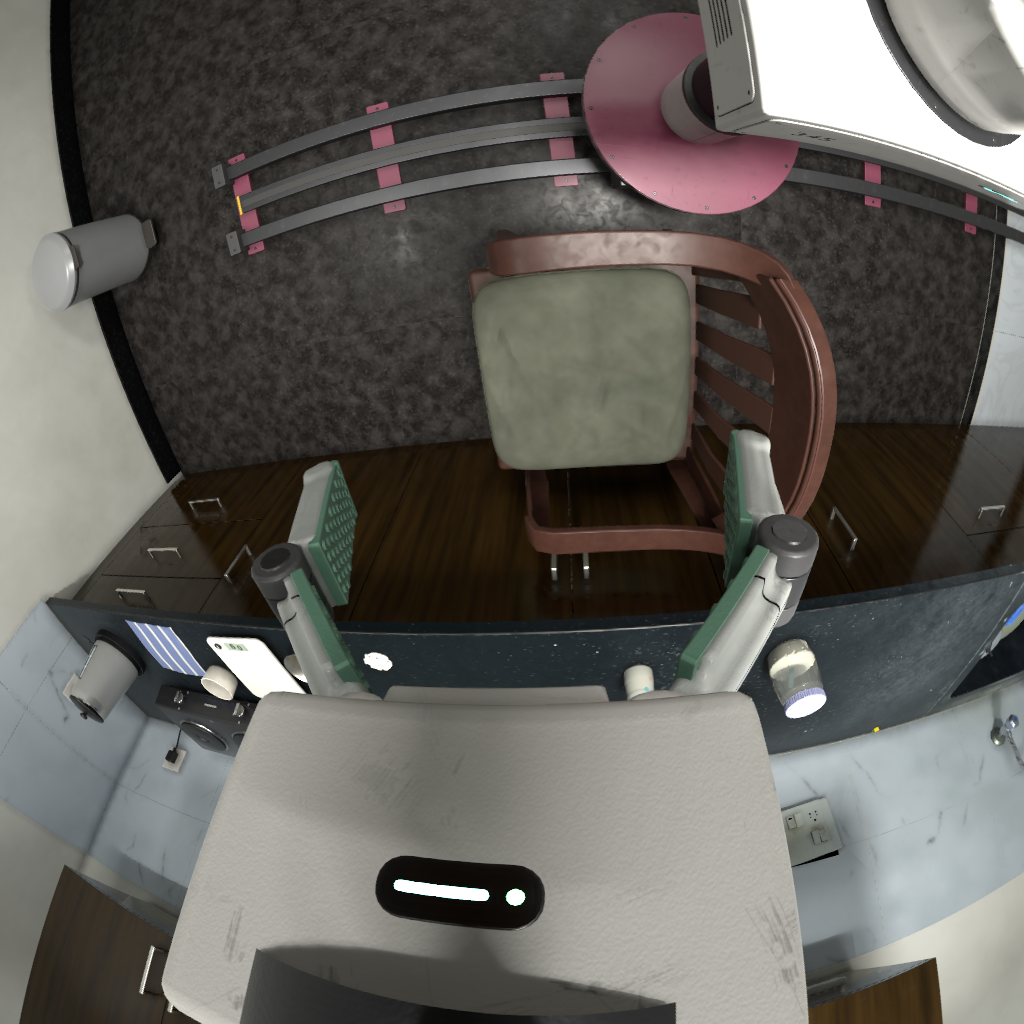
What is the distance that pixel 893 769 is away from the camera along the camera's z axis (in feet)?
2.788

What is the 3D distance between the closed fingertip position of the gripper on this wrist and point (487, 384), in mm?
743

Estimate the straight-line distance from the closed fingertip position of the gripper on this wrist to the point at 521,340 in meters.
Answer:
0.703

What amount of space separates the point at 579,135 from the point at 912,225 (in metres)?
1.034

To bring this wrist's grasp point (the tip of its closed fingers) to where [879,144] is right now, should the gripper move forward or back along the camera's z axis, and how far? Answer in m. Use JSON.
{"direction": "forward", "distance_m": 0.028}

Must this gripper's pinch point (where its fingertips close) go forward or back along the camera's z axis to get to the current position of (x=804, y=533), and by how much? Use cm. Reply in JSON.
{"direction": "back", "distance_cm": 6.2}

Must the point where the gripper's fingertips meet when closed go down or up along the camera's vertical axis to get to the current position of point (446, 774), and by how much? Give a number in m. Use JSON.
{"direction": "down", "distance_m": 0.046}

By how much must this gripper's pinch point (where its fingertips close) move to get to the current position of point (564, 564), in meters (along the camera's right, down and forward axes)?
(0.099, 0.118, 0.790)

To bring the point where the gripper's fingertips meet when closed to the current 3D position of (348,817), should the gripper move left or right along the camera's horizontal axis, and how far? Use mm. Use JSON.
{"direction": "left", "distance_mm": 27}

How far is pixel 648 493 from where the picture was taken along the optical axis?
1.105 metres

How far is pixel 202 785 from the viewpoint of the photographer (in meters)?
1.074

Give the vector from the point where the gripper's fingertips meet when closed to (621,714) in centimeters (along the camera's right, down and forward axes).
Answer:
(0.8, 3.9, -10.1)

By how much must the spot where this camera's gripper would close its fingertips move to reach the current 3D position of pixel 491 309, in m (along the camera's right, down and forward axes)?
(-0.042, -0.339, 0.615)

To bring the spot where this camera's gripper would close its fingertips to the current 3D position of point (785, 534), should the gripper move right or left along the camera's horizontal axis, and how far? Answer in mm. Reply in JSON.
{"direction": "right", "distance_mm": 57}

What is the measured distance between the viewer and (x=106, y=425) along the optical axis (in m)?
1.216

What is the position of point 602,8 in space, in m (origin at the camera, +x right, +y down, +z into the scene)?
(0.222, -1.235, 0.673)

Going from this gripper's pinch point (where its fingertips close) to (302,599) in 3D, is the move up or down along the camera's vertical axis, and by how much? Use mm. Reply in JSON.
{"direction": "down", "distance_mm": 33}

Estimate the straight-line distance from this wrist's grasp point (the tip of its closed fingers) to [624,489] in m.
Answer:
1.010

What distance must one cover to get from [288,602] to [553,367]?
0.783 metres

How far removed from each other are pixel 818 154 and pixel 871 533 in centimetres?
100.9
